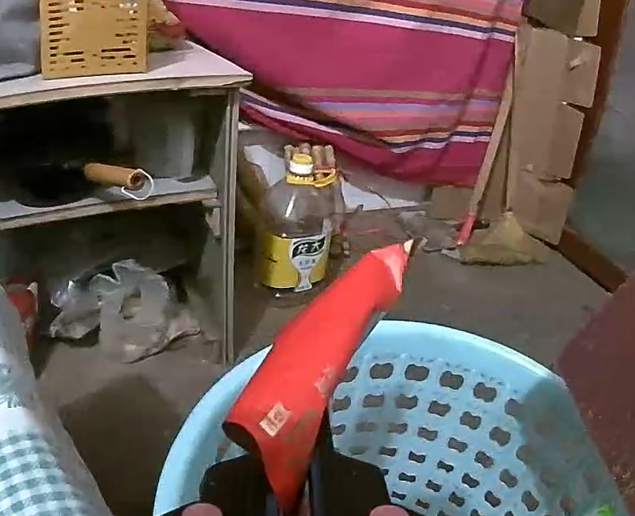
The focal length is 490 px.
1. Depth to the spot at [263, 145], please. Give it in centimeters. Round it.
Estimated at 122 cm.
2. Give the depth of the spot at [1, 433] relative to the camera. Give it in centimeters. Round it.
The spot at [1, 433] sits about 20 cm away.
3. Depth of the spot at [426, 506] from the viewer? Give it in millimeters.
That's 335 mm.
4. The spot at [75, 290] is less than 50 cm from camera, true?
No
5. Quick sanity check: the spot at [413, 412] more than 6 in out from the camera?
Yes
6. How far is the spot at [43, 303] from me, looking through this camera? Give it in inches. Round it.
Estimated at 32 in.
